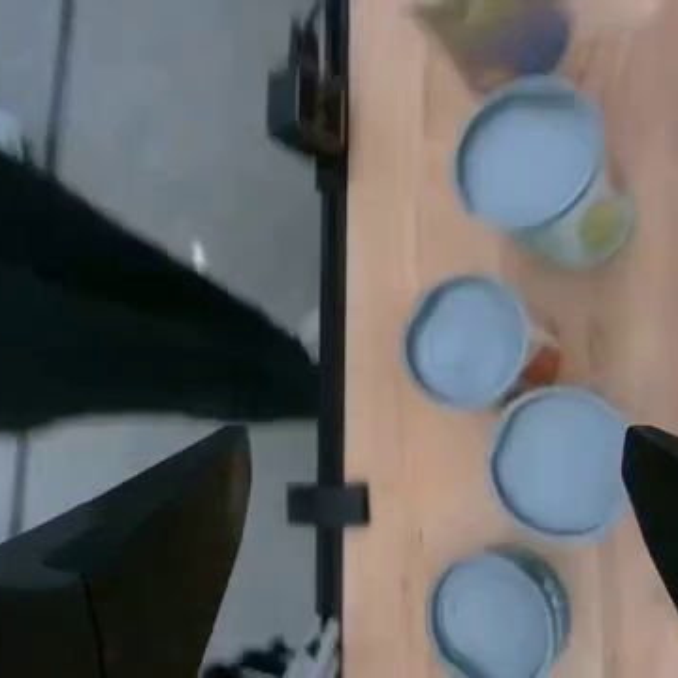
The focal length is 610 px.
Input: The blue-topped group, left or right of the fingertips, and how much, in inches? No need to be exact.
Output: 2 inches right
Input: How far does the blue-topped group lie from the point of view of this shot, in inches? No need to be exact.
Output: 10 inches
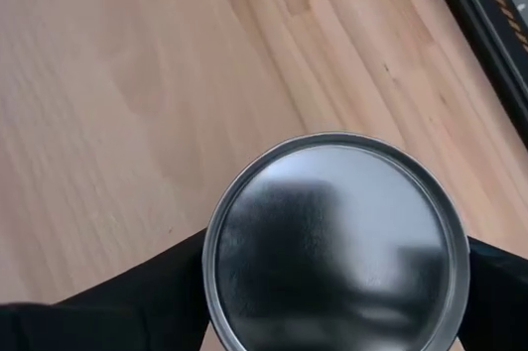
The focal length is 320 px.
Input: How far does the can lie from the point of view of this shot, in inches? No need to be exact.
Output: 3 inches
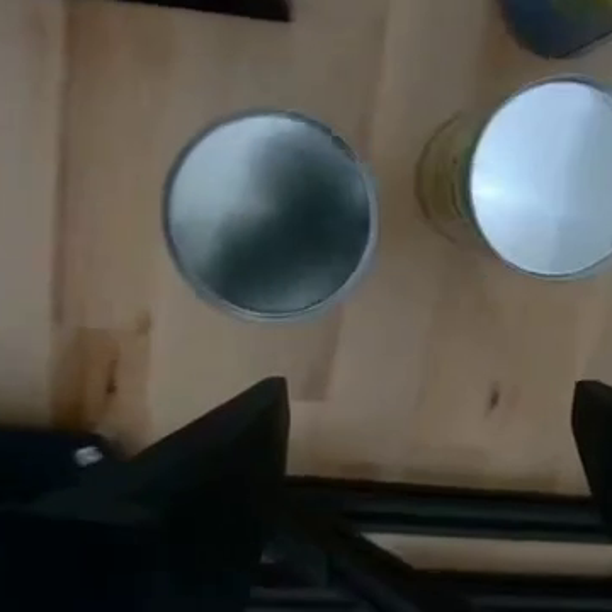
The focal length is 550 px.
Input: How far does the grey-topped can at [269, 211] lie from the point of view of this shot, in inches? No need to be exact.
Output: 7 inches
